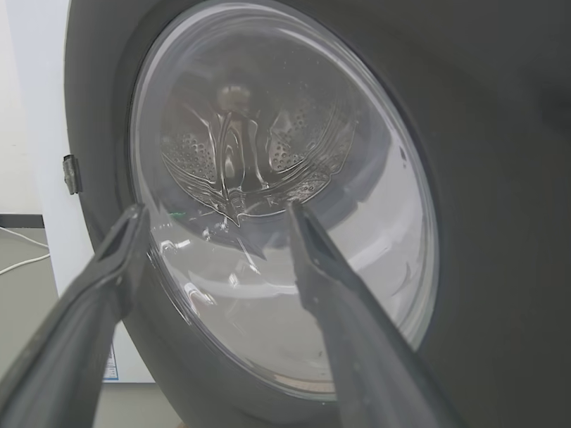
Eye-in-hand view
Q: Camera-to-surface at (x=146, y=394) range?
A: Depth: 61.7 cm.
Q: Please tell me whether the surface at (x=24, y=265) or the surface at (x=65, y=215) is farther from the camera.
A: The surface at (x=24, y=265), it's more distant.
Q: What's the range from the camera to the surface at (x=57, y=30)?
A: It's 33.0 cm away.
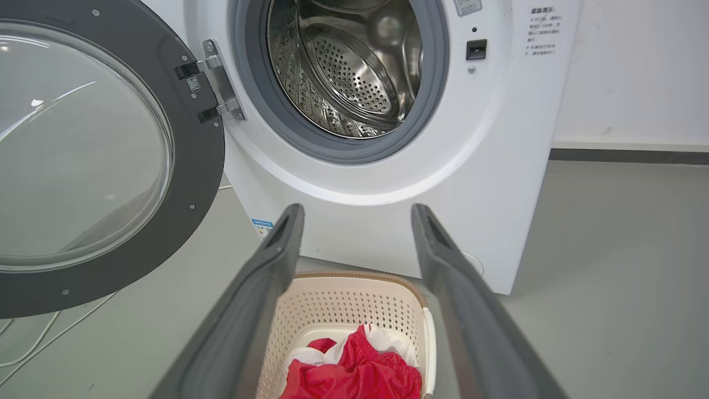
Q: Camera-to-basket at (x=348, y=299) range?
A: Depth: 54.0 cm.
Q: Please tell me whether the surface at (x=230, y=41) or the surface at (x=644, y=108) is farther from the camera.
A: The surface at (x=644, y=108), it's more distant.
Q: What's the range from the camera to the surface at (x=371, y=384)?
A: It's 41.8 cm away.
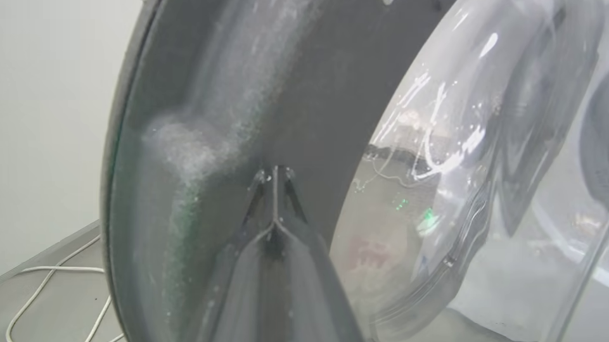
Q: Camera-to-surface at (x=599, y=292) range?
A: Depth: 46.9 cm.
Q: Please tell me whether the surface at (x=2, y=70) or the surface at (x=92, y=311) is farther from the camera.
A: The surface at (x=92, y=311), it's more distant.
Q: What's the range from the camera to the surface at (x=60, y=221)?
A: It's 74.8 cm away.
